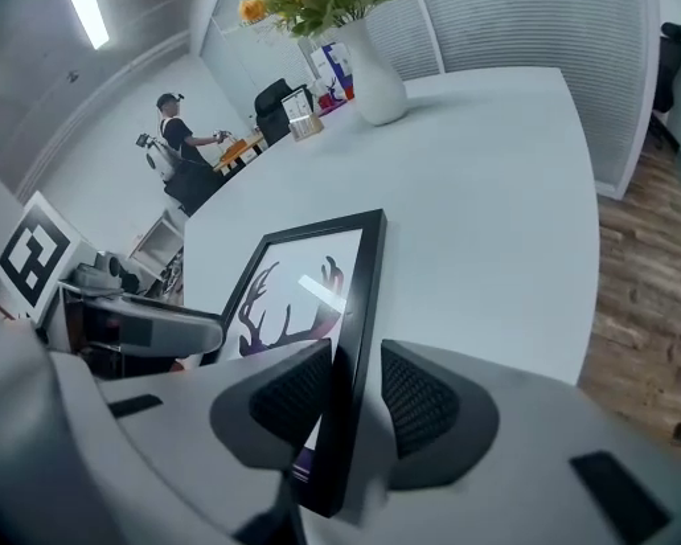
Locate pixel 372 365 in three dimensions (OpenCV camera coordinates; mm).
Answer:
(19, 60, 122)

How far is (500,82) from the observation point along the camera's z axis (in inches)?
9.82

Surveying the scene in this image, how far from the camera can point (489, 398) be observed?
5.0 centimetres

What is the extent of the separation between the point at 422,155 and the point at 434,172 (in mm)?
47

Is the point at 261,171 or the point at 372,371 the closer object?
the point at 372,371

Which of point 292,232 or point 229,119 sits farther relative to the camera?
point 229,119

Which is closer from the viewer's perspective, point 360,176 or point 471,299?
point 471,299

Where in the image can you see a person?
(173, 132)

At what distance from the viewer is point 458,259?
4.88 inches

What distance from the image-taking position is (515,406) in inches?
1.72

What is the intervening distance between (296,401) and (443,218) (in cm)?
16.0

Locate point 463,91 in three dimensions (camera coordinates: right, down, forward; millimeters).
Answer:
(268, -393, 285)

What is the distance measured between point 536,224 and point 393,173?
162 millimetres

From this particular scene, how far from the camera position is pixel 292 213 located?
273 millimetres

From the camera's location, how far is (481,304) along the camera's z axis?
0.335ft

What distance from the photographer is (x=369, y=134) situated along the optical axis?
13.05 inches

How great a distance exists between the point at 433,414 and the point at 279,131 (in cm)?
173.2

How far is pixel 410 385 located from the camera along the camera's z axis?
0.271ft
